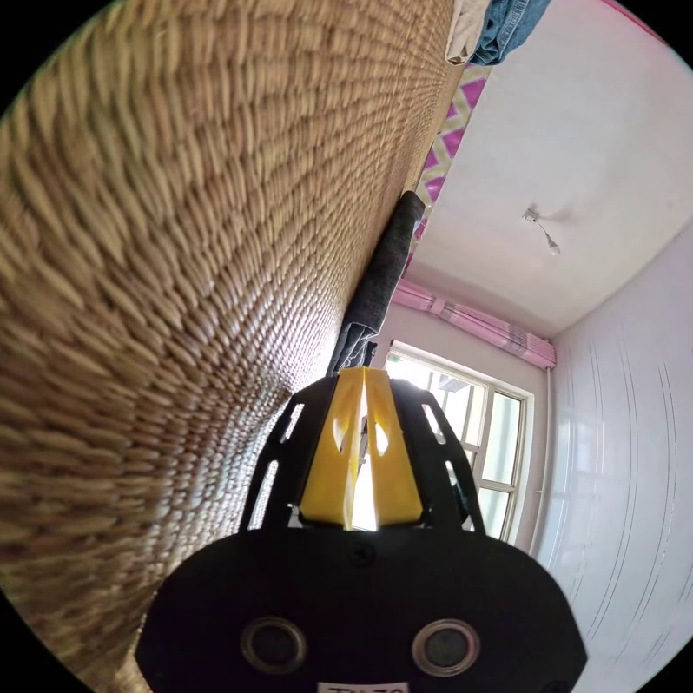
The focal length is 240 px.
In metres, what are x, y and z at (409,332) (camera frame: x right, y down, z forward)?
(0.689, -0.164, 2.625)

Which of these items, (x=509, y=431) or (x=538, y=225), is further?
(x=509, y=431)

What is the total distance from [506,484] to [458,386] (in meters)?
1.32

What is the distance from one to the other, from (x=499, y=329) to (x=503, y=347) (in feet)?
0.81

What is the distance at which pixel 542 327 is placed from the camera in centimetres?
259.0

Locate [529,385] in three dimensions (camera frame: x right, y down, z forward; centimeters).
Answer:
(226.7, 44.9, 248.1)

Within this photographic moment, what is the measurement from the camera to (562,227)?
60.33 inches

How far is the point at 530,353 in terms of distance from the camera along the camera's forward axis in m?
2.48

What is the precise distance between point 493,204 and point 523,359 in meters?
1.94

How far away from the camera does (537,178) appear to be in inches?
52.71

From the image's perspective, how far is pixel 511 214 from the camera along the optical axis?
172.5 centimetres

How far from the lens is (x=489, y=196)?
66.70 inches

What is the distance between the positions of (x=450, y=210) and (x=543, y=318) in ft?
6.00

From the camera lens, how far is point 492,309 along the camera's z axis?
272.3cm

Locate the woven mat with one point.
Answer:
[164, 246]

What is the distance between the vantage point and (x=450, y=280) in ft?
8.69

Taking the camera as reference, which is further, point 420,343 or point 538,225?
point 420,343
